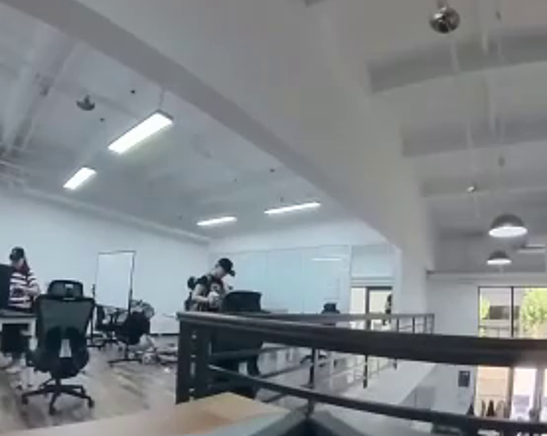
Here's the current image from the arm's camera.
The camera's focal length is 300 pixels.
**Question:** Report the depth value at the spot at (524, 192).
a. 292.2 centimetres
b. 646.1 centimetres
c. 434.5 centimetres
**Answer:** c

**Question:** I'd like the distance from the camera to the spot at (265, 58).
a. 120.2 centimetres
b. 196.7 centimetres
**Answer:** b

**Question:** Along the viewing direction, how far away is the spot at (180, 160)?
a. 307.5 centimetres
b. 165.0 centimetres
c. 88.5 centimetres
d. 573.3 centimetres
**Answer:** d

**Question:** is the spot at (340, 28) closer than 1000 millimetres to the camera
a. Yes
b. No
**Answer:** b

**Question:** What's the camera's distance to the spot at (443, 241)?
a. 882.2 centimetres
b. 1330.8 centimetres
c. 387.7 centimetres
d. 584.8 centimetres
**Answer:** d

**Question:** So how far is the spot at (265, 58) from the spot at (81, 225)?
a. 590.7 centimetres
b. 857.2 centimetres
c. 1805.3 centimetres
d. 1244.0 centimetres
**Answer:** a

